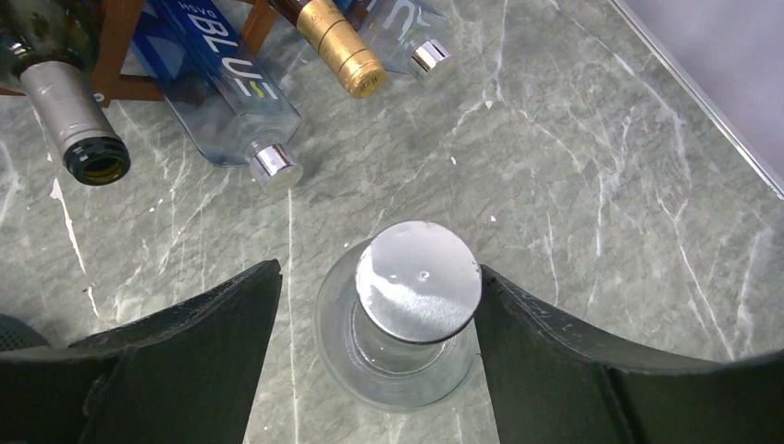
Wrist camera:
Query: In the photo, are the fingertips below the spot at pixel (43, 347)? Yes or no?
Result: No.
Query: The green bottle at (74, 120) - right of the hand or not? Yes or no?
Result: No.
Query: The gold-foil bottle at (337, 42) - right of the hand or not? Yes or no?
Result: No.
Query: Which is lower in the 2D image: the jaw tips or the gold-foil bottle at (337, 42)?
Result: The jaw tips.
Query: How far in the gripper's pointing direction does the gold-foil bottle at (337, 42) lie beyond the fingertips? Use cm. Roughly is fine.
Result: 17 cm.
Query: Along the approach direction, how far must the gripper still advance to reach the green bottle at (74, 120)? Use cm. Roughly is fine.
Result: 9 cm.
